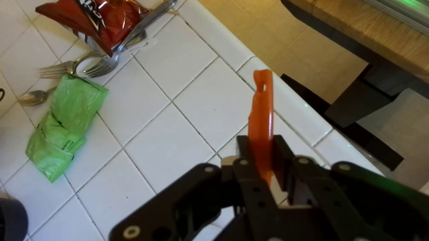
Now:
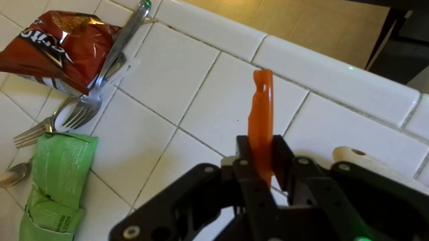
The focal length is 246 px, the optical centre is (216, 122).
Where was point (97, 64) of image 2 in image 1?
[122, 33]
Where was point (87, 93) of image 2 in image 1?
[111, 55]
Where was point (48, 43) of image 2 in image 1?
[91, 8]
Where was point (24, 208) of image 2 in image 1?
[36, 125]
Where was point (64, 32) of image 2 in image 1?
[104, 1]
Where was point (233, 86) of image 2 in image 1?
[219, 84]
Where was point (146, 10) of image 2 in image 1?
[173, 3]
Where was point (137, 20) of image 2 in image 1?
[164, 9]
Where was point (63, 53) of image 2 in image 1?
[100, 19]
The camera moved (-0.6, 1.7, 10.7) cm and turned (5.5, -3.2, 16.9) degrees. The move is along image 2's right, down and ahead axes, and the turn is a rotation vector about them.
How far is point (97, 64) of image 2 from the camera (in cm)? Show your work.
Same point in image 1: (122, 33)
Lens distortion: small
With the camera's turn undone = (122, 33) rotated by (-5.5, 3.2, -16.9) degrees = (122, 88)
Parallax in x = 122 - 97 = 25 px
Pixels from centre = 122 - 216 = -94 px
Depth = (focal length × move right - pixels from centre × move ahead) / parallax = (246 × (-0.6) - (-94) × 10.7) / 25 = (-147.6 - (-1005.8)) / 25 = 858.2 / 25 = 34.3 cm
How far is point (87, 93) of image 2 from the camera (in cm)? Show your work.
Same point in image 1: (111, 55)
Lens distortion: small
With the camera's turn undone = (111, 55) rotated by (-5.5, 3.2, -16.9) degrees = (117, 111)
Parallax in x = 117 - 87 = 30 px
Pixels from centre = 117 - 216 = -99 px
Depth = (focal length × move right - pixels from centre × move ahead) / parallax = (246 × (-0.6) - (-99) × 10.7) / 30 = (-147.6 - (-1059.3)) / 30 = 911.7 / 30 = 30.4 cm
